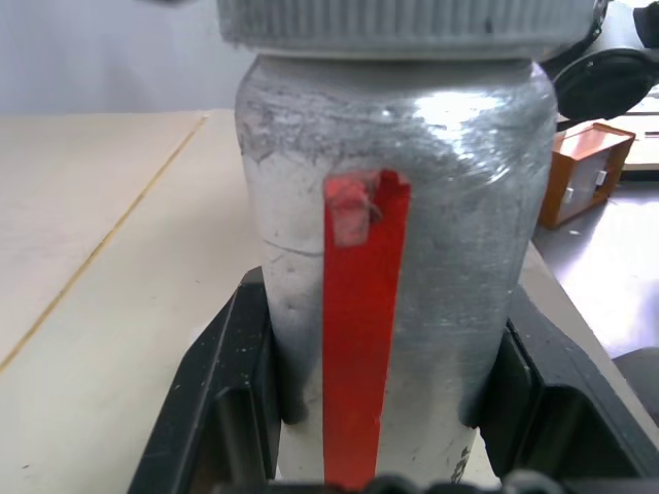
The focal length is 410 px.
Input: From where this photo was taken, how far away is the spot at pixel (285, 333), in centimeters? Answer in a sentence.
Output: The distance from the camera to the spot at pixel (285, 333) is 6.6 centimeters.
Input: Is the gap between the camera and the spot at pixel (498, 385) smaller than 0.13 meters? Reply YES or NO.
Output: YES.
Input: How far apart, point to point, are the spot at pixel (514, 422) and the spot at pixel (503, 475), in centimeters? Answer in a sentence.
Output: As the crow flies, the spot at pixel (514, 422) to the spot at pixel (503, 475) is 1.1 centimeters.
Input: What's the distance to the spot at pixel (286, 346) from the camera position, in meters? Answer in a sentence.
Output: The distance from the camera to the spot at pixel (286, 346) is 0.067 meters.
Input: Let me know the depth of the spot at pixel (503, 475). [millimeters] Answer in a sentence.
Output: The z-distance from the camera to the spot at pixel (503, 475) is 67 millimeters.
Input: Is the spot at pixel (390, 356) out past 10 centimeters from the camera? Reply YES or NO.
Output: NO.
